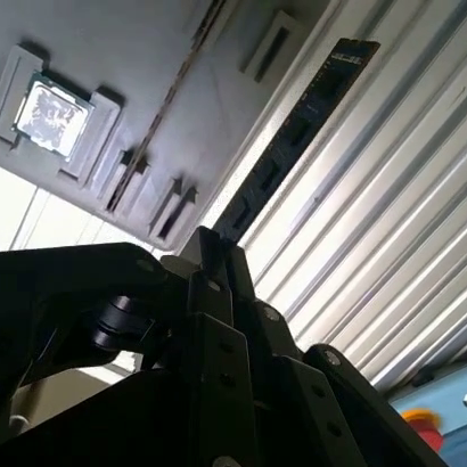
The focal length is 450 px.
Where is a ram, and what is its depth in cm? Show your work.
Position in the image: (293, 128)
Opposite edges: (223, 237), (360, 41)
Span in pixels = sqrt((360 - 223)^2 + (237 - 41)^2) = 239 px
Actual span ≈ 7.2 cm
Depth = focal length * actual span / span in pixels = 450 * 7.2 / 239 = 13.6 cm
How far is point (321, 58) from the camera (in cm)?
25.8
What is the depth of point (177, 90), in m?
0.258
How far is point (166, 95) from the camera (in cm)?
25.9
